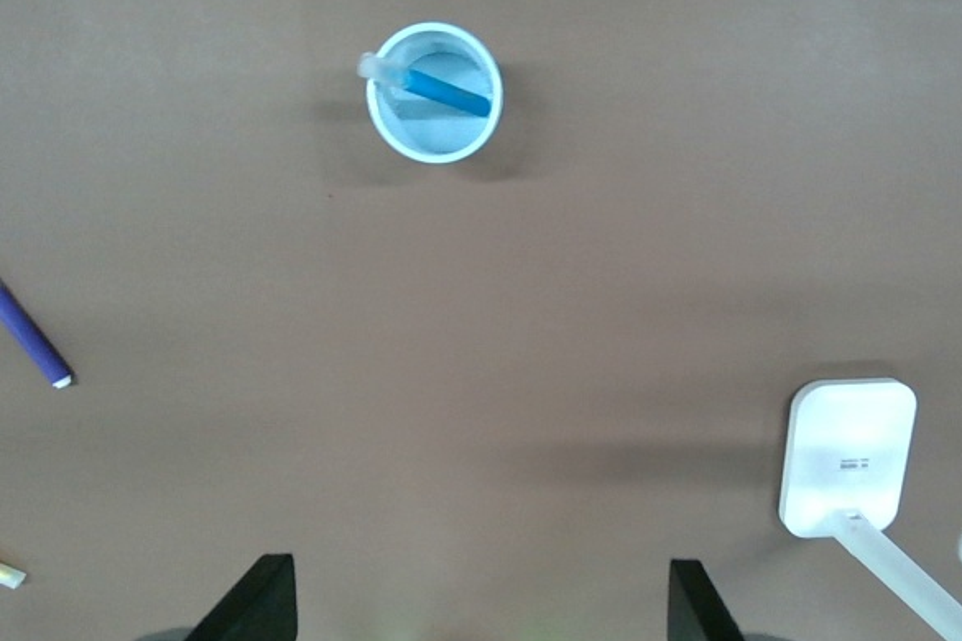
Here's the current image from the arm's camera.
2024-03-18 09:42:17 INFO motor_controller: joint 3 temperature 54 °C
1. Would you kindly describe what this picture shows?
A view from above a plain brownish surface shows a round white cup with a blue marker in it, a purple-blue marker at the left edge, a white object with a flat rounded head and a long arm at the right, and two dark gripper fingers at the bottom.
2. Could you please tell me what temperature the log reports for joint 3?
54 °C
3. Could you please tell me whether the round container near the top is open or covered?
Open at the top
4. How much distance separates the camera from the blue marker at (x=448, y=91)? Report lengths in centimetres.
about 47.6 cm
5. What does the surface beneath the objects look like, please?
A plain, brownish-grey flat surface
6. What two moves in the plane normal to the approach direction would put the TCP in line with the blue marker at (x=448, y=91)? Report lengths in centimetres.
4.8 cm to the left, 21.1 cm up
